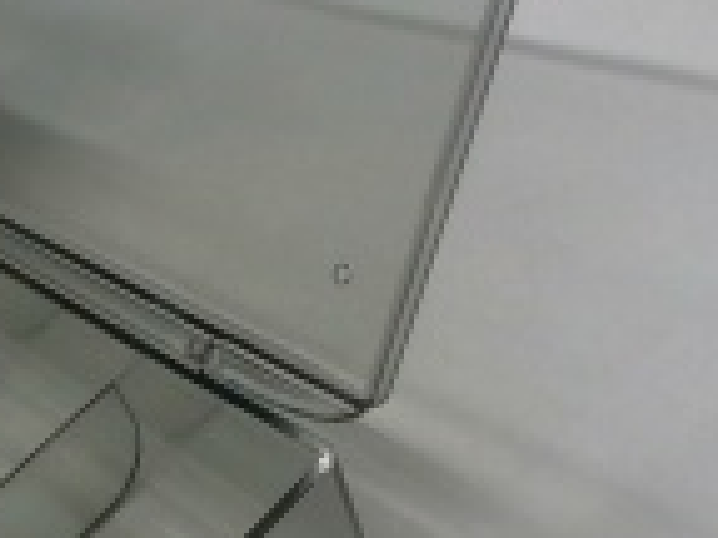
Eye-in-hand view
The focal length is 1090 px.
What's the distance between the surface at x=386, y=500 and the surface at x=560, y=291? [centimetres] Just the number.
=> 5.8
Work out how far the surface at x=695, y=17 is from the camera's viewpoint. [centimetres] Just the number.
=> 28.1
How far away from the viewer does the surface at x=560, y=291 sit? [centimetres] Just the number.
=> 22.4
